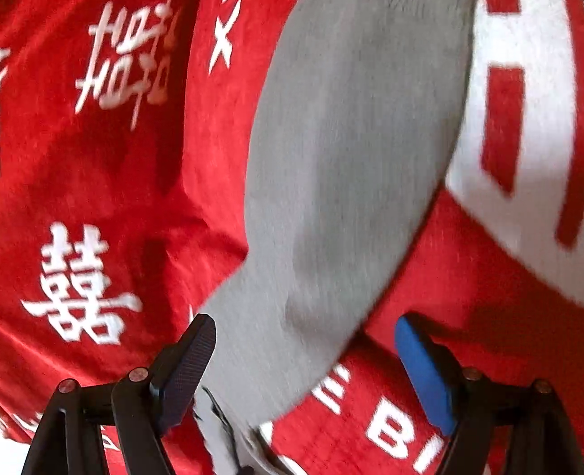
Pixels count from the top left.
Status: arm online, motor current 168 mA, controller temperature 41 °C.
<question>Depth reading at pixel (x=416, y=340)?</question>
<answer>8.9 cm.</answer>
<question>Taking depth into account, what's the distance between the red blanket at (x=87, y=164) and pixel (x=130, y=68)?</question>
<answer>11.6 cm.</answer>
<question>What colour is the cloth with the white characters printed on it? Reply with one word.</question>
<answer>Red</answer>
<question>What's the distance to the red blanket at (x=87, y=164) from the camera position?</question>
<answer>23.6 cm.</answer>
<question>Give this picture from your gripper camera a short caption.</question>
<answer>Grey fabric on printed red cloth</answer>
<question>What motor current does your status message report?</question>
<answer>My status message reports a motor current of 168 mA.</answer>
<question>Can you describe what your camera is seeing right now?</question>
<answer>A piece of grey fabric lies across a red cloth printed with white characters and letters, with my two gripper fingers reaching in from the bottom.</answer>
